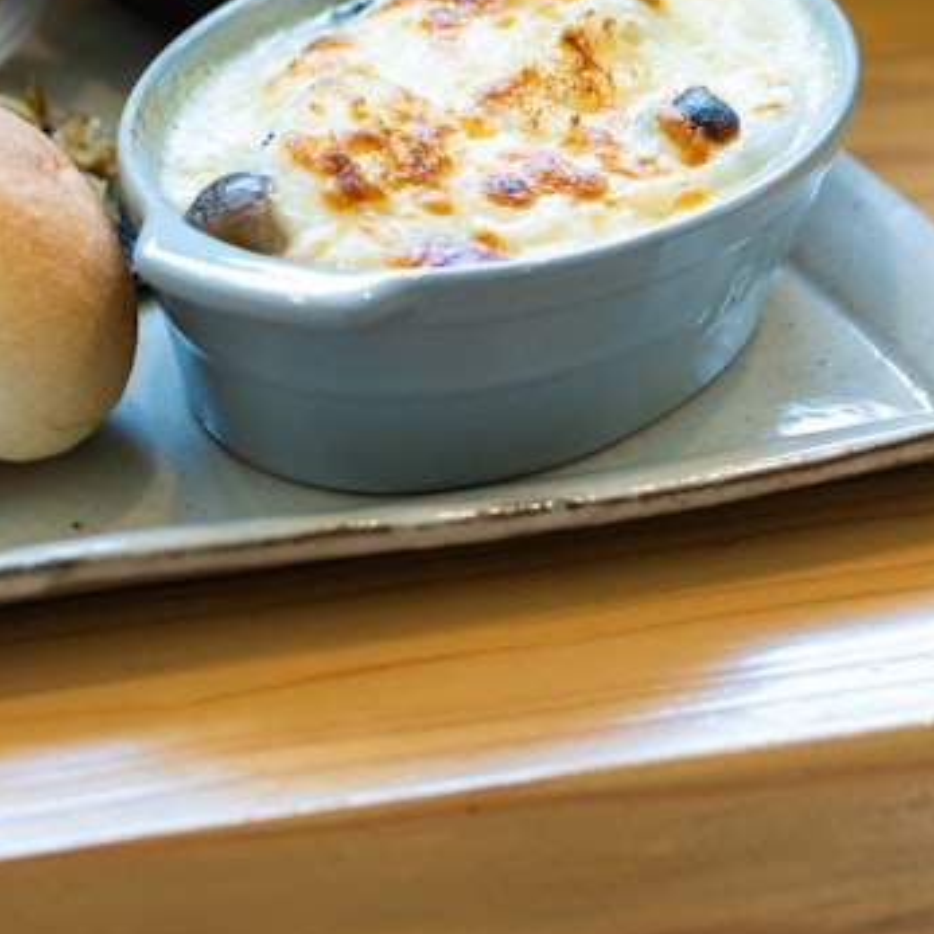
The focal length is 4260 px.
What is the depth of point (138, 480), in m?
0.684
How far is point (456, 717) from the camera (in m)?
0.631
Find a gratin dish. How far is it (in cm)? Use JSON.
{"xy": [480, 318], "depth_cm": 65.2}
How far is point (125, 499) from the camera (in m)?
0.679
